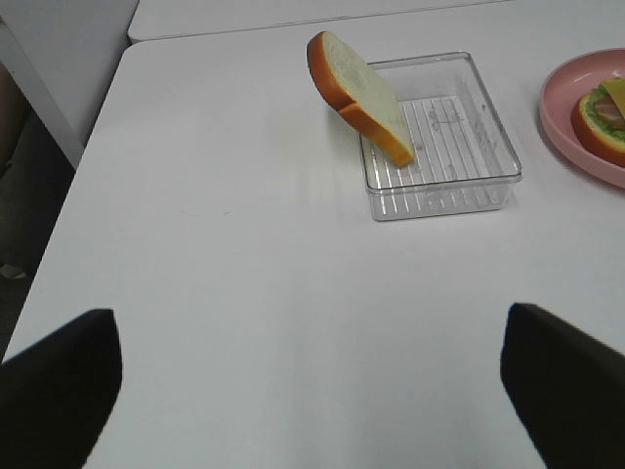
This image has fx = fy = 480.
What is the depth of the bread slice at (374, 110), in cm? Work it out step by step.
Actual size ~ 14.3 cm
Edges: (309, 45), (413, 149)
Size in pixels = sqrt((413 - 309)**2 + (149 - 45)**2) = 147 px
Depth = focal length * actual size / size in pixels = 480 * 14.3 / 147 = 46.7 cm
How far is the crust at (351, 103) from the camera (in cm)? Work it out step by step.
Actual size ~ 14.2 cm
Edges: (308, 44), (396, 165)
Size in pixels = sqrt((396 - 308)**2 + (165 - 44)**2) = 150 px
Depth = focal length * actual size / size in pixels = 480 * 14.2 / 150 = 45.4 cm
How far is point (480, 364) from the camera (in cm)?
35.5
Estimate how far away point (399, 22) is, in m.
0.665
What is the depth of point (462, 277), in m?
0.402
